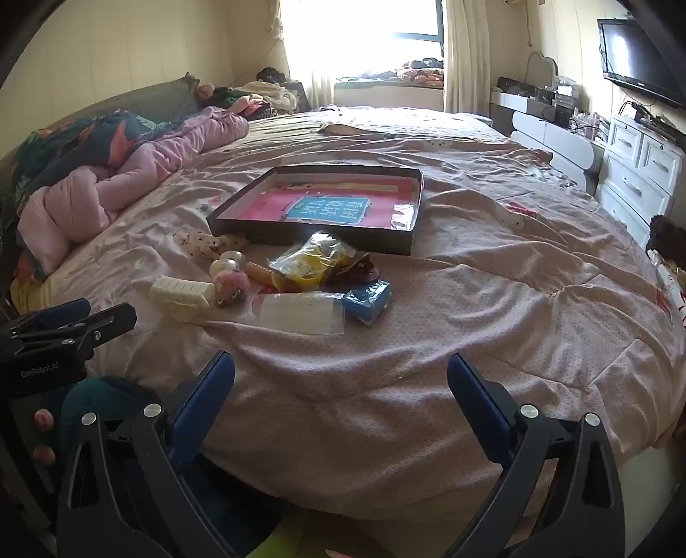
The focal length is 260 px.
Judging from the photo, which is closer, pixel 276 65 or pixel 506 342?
pixel 506 342

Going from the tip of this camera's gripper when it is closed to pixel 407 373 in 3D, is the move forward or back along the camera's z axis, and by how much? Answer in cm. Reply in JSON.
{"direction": "forward", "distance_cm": 5.6}

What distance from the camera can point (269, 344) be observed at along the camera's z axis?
0.711 ft

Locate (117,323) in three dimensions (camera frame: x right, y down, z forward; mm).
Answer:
(-138, 26, 117)

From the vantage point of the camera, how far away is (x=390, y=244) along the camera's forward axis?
11.61 inches

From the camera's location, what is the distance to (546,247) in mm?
268

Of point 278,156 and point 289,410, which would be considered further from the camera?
point 278,156

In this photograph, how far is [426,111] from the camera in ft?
4.571

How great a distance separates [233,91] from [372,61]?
1.597m

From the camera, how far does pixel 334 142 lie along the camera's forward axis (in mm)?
708

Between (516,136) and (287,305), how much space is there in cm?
242.2

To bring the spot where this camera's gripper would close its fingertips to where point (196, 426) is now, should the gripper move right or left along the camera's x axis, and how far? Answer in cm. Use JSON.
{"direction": "left", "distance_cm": 5.0}

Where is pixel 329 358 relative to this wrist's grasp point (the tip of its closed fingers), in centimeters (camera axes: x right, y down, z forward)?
(-1.0, 2.5, 7.8)

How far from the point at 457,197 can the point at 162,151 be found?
1.013 m

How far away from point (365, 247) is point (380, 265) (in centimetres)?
3.2

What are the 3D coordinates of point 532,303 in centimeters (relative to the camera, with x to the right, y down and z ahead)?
(19.6, 2.2, 21.7)

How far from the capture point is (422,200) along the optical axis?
39.8 cm

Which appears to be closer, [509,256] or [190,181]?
[509,256]

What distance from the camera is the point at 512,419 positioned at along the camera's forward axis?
61 millimetres

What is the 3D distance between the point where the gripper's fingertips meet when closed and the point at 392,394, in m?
0.074

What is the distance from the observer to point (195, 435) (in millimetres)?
68

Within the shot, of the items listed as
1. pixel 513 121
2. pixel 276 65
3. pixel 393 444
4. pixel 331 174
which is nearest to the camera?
pixel 393 444

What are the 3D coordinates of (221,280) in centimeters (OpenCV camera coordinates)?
(-12.6, -0.2, 25.7)

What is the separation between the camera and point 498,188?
17.01 inches

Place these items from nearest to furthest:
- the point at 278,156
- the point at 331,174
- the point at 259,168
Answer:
the point at 331,174 < the point at 259,168 < the point at 278,156

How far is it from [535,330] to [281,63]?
10.559 feet

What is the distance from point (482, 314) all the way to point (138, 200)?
1.005 meters
